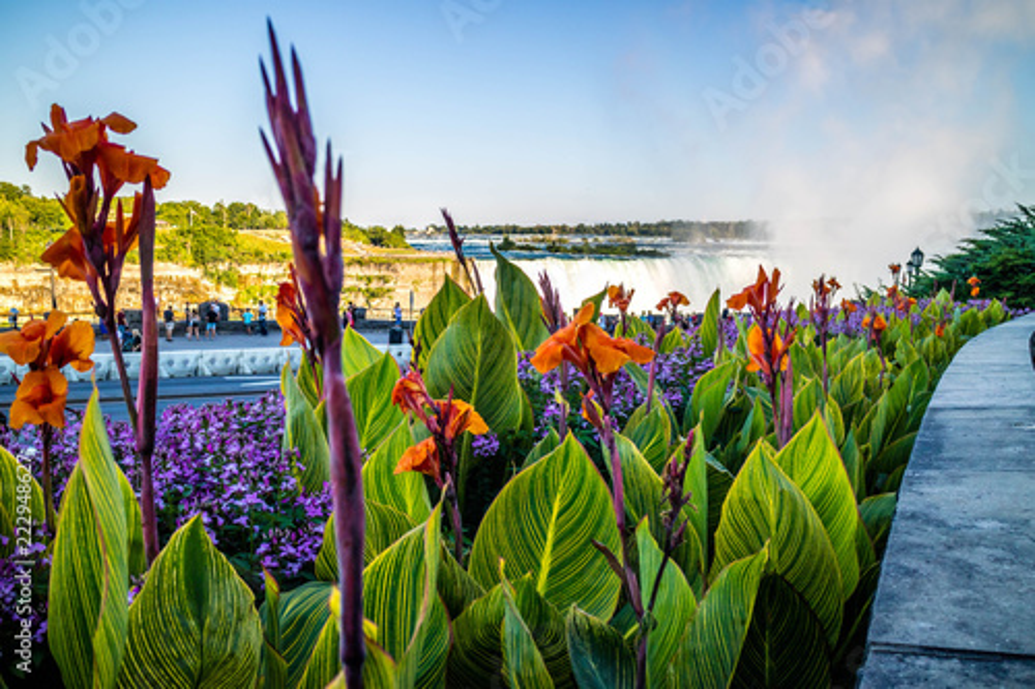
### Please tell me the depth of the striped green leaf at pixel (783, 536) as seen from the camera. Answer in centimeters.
approximately 147.7 centimeters

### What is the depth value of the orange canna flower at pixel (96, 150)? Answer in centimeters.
approximately 111.5 centimeters

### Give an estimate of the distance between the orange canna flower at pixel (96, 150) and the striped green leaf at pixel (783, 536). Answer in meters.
approximately 1.083 meters

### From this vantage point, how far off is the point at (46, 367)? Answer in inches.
approximately 54.5 inches

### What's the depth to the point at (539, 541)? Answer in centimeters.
approximately 149.3 centimeters

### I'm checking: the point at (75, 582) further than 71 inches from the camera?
no

